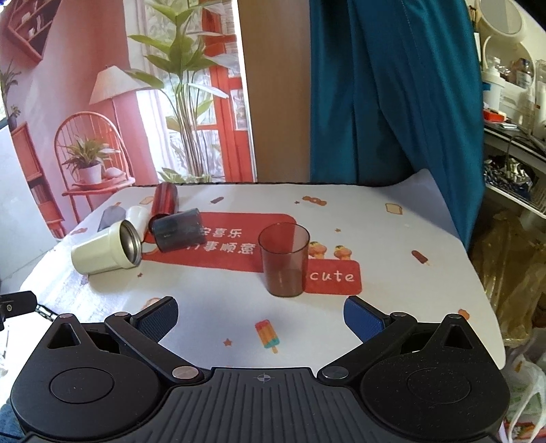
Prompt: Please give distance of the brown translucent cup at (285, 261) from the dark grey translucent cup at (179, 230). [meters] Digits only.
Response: 0.227

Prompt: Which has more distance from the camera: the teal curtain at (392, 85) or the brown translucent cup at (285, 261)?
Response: teal curtain

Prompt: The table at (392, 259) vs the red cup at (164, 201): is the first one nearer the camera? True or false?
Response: true

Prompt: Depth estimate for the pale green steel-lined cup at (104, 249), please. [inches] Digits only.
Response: 15.5

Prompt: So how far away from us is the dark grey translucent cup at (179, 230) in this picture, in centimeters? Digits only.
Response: 45.1

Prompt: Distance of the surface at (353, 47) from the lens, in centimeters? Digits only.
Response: 38.3

